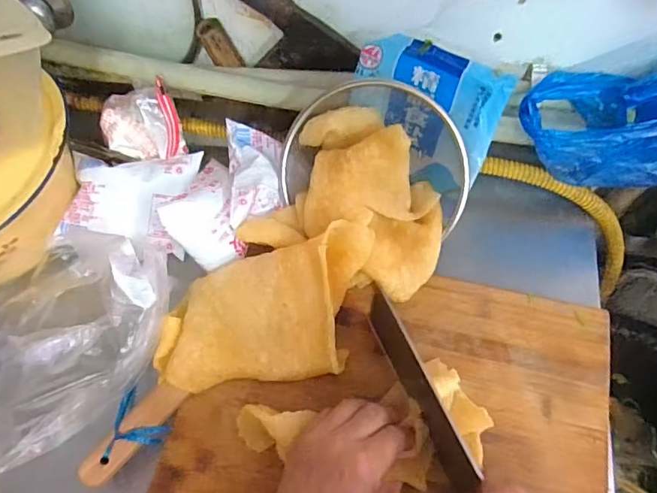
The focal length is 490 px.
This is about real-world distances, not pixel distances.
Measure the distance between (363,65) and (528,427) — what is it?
0.350 meters

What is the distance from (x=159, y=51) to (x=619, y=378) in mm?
733

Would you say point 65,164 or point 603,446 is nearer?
point 603,446

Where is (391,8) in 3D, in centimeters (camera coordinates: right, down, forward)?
(6.2, -23.2, 47.9)

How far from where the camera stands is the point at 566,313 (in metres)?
0.453

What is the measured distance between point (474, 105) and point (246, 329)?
0.280m

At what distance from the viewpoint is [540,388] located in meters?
0.422

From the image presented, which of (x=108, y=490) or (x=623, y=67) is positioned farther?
(x=623, y=67)

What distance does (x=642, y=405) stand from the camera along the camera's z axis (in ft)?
2.132

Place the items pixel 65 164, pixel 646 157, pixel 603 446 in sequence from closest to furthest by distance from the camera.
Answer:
pixel 603 446
pixel 646 157
pixel 65 164

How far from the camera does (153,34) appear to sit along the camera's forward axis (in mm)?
554

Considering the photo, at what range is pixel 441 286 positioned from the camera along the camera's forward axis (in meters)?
0.475

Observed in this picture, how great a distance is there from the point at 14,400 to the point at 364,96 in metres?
0.417

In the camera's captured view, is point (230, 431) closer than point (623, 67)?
Yes

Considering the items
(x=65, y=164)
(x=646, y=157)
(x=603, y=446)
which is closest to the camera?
(x=603, y=446)

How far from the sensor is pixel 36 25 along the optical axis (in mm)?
372

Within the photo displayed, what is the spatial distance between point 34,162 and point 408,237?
1.115 feet

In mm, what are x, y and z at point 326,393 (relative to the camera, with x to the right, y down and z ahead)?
(-1, 132, 441)

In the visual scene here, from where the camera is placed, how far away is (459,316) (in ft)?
1.507

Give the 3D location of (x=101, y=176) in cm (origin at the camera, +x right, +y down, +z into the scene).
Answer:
(-22.6, -6.9, 49.4)

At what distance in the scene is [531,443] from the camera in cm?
40.3

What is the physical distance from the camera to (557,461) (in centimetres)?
39.6

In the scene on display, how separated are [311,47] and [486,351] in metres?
0.342
